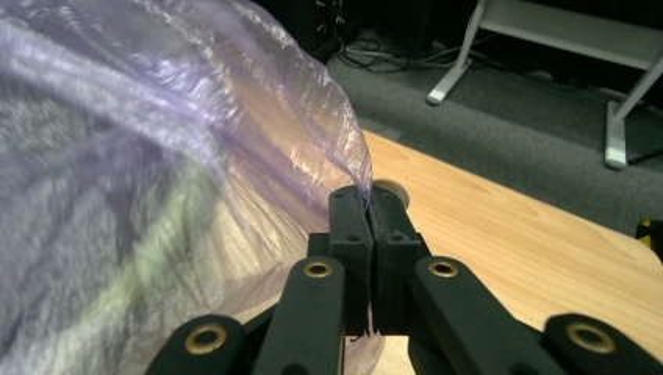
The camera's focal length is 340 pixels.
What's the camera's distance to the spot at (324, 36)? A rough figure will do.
1.70m
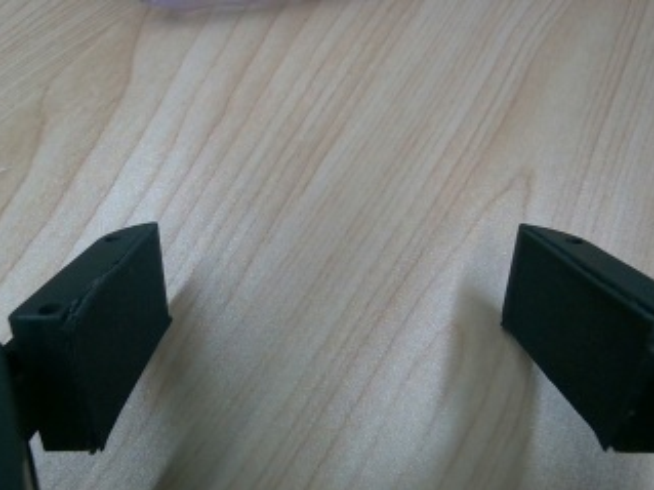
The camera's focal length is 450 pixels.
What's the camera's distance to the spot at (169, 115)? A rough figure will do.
0.13m
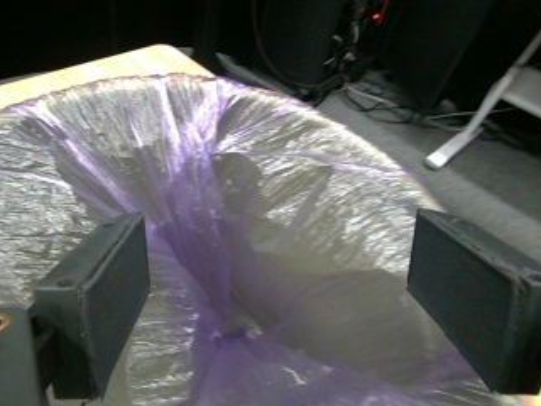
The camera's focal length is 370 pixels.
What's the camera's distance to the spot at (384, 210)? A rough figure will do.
0.16m
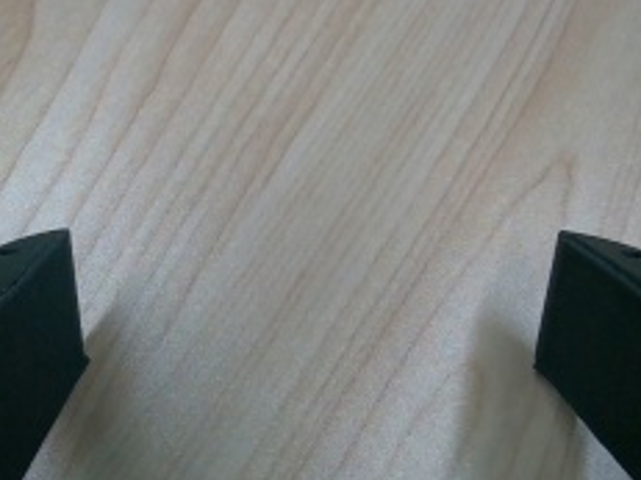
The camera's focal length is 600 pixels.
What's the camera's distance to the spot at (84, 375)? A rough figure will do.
0.10m
